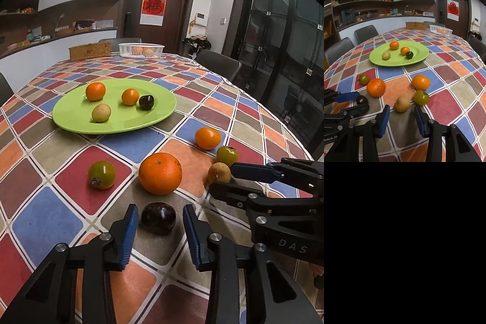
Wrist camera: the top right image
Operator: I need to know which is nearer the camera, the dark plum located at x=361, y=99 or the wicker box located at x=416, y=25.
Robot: The dark plum.
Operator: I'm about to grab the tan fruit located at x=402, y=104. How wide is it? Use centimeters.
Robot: 2.9 centimeters.
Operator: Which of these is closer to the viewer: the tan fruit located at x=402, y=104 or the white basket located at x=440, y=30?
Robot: The tan fruit.
